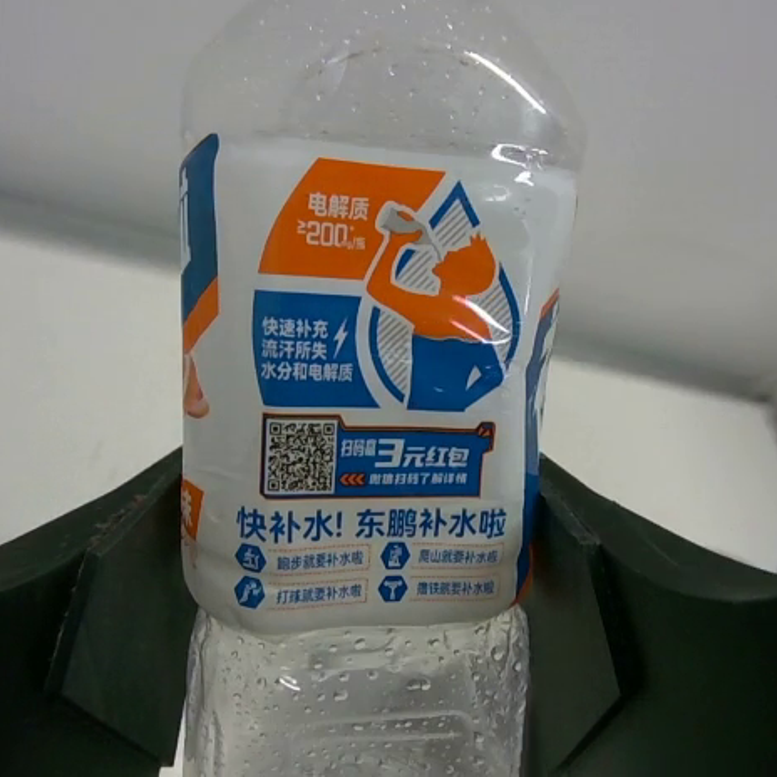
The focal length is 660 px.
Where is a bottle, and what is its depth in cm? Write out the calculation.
Pixel: (324, 357)
Edges: (185, 375), (543, 375)
Span in the image = 543 − 185 = 358 px
Real span ≈ 5.6 cm
Depth = focal length × real span ÷ span in the image = 660 × 5.6 ÷ 358 = 10.3 cm
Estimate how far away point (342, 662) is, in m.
0.11
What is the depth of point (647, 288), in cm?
70.6
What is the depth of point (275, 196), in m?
0.09
